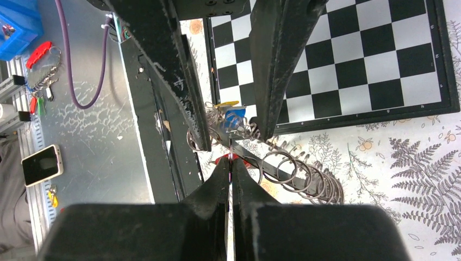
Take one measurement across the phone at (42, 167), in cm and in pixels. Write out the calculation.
Actual size ~ 7.9 cm
Opposite edges: (36, 152), (47, 179)
Apparent size = sqrt((47 - 36)**2 + (179 - 152)**2) = 29 px
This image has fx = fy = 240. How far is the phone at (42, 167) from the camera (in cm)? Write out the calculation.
Distance = focal length * actual size / apparent size = 240 * 7.9 / 29 = 65.4 cm
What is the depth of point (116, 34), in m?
0.51
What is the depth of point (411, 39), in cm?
28.3
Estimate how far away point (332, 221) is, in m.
0.03
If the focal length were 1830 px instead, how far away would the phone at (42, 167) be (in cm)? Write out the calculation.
Distance = focal length * actual size / apparent size = 1830 * 7.9 / 29 = 498.5 cm
